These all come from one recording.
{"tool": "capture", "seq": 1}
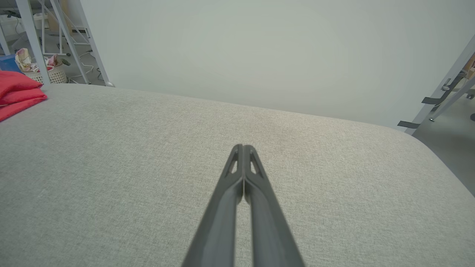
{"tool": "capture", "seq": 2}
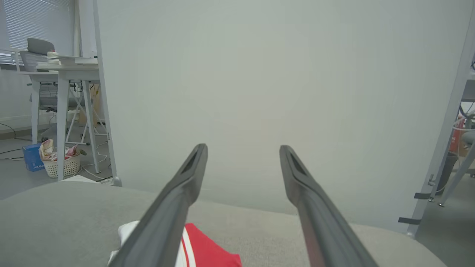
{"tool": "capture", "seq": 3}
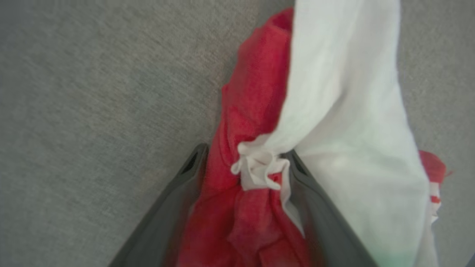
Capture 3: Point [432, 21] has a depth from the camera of 9.0 centimeters.
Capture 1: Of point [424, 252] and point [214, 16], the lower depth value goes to point [424, 252].
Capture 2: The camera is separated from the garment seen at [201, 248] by 27.5 centimeters.
